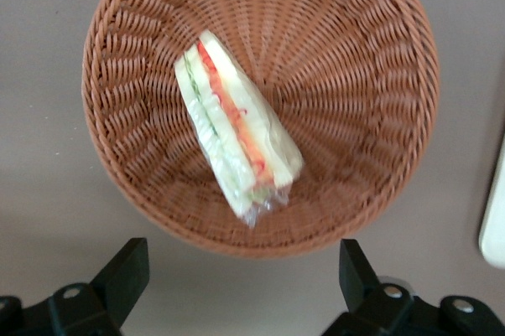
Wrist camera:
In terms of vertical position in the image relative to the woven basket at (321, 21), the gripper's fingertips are further down.
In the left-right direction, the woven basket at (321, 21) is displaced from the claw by 6 cm to the right.
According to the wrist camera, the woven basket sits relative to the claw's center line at 14 cm up.
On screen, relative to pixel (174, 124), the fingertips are lower.
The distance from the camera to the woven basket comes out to 29 cm.
